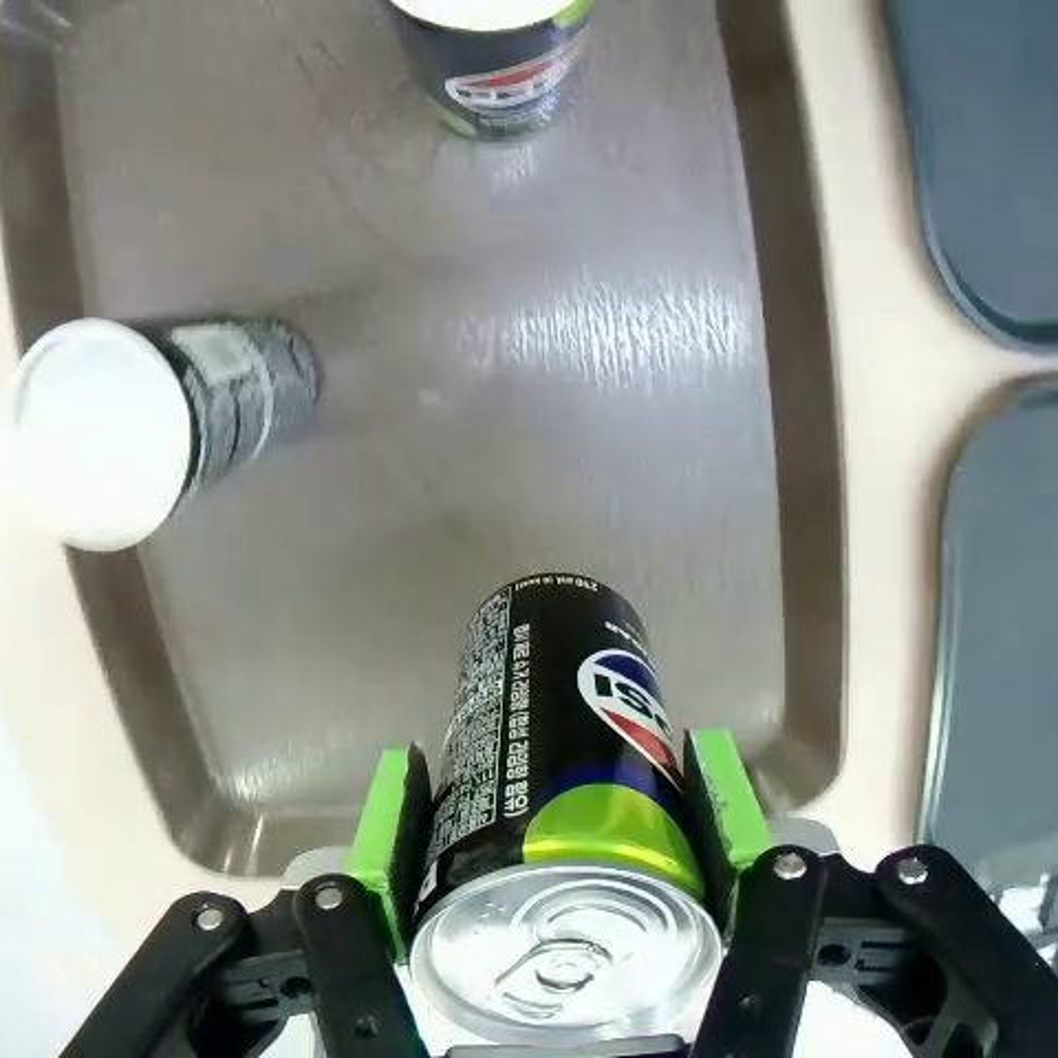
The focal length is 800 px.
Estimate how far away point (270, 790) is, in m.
0.330
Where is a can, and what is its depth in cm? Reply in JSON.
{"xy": [565, 931], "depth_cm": 11.5}
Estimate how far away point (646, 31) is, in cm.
23.9
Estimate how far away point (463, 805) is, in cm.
13.7
